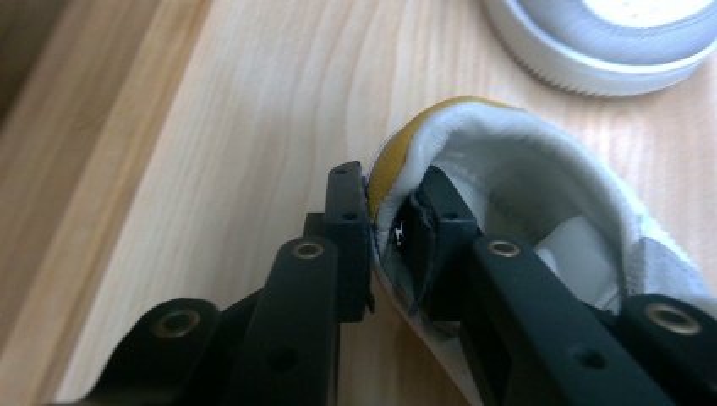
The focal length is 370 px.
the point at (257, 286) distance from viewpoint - 146 millimeters
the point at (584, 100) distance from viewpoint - 158 millimeters
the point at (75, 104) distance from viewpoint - 177 millimeters
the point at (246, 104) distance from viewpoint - 171 millimeters
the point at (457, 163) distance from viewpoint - 123 millimeters
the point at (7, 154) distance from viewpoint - 171 millimeters
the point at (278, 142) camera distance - 164 millimeters
